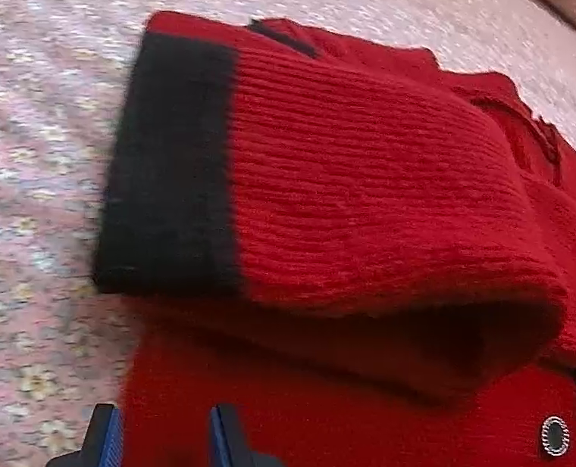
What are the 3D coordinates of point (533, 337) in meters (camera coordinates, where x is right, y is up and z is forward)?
(0.093, -0.033, 0.153)

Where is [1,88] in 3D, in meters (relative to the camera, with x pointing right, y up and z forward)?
(-0.121, 0.070, 0.172)

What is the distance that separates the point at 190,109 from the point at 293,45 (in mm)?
102

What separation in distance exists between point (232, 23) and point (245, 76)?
11.8 centimetres

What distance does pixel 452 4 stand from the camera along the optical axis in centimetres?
40.9

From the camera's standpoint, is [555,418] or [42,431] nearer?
[42,431]

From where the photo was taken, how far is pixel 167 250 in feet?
0.395

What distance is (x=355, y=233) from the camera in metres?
0.138

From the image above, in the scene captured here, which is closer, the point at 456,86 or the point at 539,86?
the point at 456,86

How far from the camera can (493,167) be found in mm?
171

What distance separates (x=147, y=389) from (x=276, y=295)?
49 mm

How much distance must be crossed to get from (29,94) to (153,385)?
0.138 metres

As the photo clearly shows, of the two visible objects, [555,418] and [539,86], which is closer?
[555,418]

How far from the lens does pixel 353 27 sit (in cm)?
30.3

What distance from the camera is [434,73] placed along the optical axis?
0.278 m

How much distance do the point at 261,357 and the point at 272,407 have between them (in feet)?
0.054

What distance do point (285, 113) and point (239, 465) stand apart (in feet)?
0.361

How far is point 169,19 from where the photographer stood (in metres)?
0.188

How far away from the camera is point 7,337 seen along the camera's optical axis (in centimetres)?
12.8

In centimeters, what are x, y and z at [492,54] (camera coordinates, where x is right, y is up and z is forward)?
(19.9, 16.9, 38.5)

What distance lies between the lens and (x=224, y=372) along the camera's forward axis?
0.458ft

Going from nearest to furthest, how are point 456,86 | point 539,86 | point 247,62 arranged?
point 247,62 → point 456,86 → point 539,86

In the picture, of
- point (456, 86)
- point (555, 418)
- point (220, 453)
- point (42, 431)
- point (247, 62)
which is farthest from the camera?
point (456, 86)
